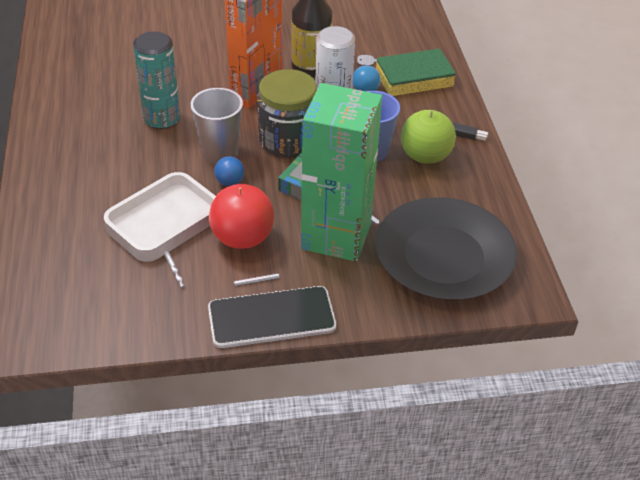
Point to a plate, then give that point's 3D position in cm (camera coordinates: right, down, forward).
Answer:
[446, 248], at (16.0, 1.1, 118.0)

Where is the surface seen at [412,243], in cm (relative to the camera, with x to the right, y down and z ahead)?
(11.8, 0.4, 118.5)

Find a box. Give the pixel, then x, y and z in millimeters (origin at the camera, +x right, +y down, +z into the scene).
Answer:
(339, 170), at (22, -80, 1067)

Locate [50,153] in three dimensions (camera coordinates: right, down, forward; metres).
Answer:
(-0.375, -0.120, 1.295)

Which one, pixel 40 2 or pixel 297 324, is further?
pixel 40 2

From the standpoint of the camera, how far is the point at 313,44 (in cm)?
139.0

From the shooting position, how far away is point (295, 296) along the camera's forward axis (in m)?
1.113

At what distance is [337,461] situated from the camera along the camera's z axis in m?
0.775

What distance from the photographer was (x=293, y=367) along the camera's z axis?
7.044 feet

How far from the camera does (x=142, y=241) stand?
1177mm

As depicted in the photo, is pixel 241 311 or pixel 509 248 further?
pixel 509 248

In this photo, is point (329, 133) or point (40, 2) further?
point (40, 2)

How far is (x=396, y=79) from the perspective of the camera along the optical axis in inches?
54.77

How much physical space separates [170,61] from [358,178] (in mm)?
362

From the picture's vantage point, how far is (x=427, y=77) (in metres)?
1.397

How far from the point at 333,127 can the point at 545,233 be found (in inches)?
61.56

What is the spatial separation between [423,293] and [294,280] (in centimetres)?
15.9

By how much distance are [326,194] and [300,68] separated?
1.280ft

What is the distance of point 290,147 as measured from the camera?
50.49 inches
